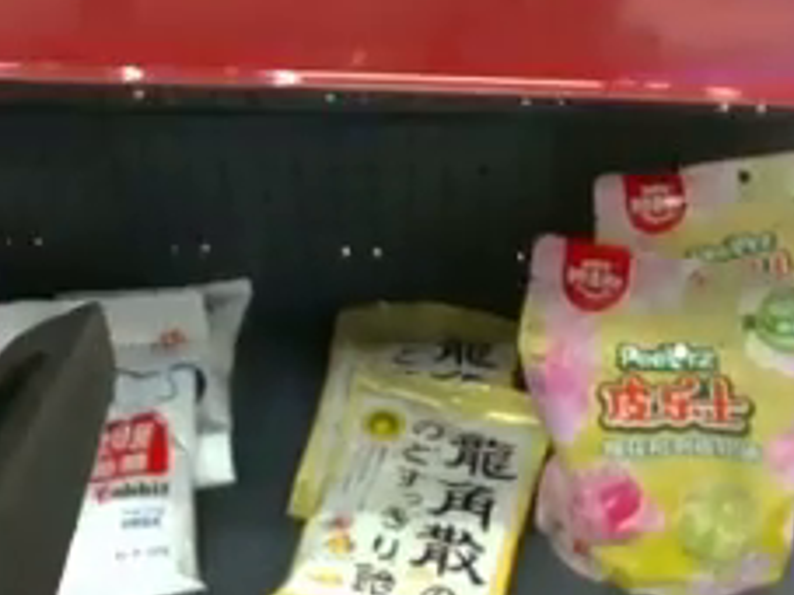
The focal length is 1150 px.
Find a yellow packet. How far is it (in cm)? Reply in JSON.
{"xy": [403, 565], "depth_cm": 66.6}
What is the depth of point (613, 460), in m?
0.629
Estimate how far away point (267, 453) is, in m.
0.748
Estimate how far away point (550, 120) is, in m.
0.739
